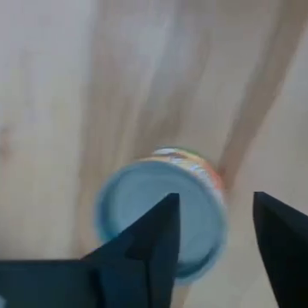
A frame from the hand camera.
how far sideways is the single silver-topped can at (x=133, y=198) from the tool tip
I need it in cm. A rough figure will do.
Left 5 cm.
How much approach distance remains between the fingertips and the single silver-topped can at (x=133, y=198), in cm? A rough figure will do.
Approximately 5 cm.
